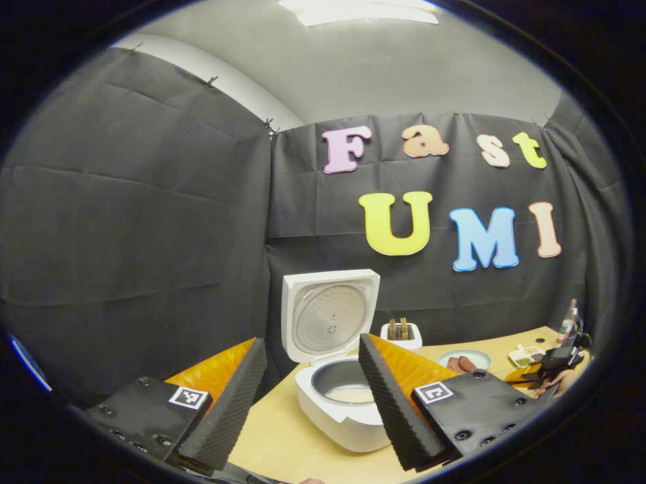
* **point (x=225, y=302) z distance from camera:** 93.6 centimetres
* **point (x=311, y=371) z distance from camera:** 46.5 centimetres
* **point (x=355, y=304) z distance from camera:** 55.5 centimetres
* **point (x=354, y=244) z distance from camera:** 108.4 centimetres
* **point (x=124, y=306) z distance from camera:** 45.9 centimetres
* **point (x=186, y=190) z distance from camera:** 77.5 centimetres
